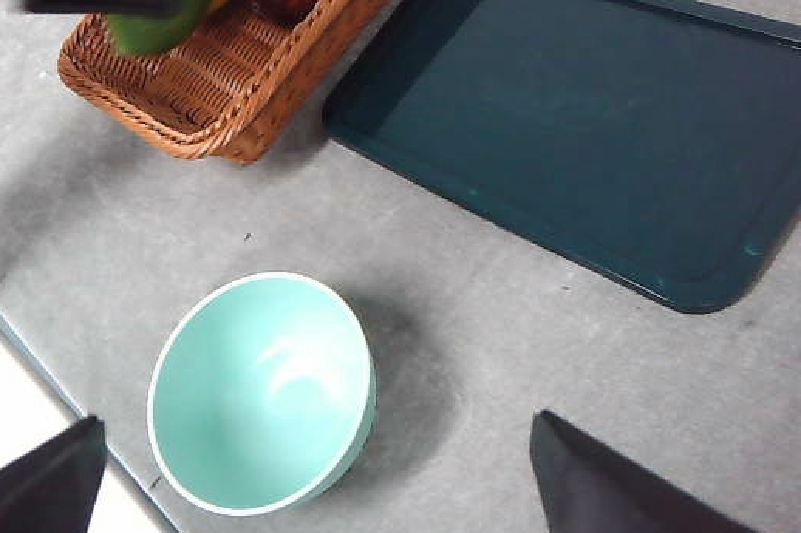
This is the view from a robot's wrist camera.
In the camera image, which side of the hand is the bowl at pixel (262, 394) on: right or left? Left.
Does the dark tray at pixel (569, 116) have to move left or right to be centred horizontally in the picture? Left.
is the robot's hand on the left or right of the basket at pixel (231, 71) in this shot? Right.
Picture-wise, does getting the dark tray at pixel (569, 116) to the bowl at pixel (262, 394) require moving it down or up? Down.
